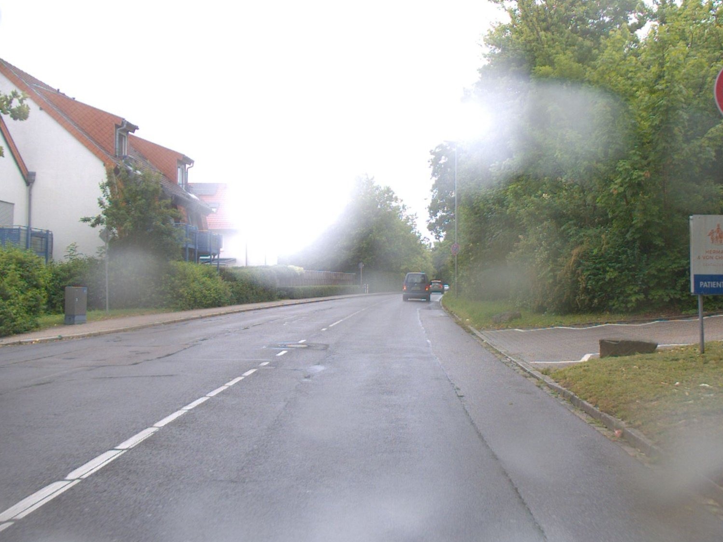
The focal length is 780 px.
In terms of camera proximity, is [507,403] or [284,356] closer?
[507,403]

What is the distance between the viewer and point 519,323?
877 inches

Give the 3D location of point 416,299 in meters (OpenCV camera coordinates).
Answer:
(3.57, 1.78, 50.62)

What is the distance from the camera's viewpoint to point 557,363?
537 inches

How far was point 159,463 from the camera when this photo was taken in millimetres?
6486

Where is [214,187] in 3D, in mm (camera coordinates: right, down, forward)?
(-13499, -7356, 72803)

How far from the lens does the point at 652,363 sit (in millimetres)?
11290

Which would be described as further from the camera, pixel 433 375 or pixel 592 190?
pixel 592 190

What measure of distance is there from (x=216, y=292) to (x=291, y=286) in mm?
16788

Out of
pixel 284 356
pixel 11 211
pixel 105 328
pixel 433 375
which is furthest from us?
pixel 11 211

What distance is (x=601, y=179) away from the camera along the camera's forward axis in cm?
2076

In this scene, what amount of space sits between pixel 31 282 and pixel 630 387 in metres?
19.6

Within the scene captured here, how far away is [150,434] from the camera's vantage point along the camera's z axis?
296 inches

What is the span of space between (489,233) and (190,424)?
29314 mm

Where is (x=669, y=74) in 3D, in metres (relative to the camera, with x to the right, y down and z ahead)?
(2.72, -1.66, 6.75)

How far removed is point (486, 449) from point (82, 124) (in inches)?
1444

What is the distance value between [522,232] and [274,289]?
2264 cm

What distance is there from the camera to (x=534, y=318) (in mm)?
23318

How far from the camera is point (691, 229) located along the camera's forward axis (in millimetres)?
12267

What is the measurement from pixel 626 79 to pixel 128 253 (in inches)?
1173

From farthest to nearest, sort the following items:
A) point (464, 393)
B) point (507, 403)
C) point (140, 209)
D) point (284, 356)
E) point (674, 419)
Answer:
point (140, 209), point (284, 356), point (464, 393), point (507, 403), point (674, 419)

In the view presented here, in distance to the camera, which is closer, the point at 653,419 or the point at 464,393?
the point at 653,419

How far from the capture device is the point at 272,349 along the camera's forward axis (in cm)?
1621
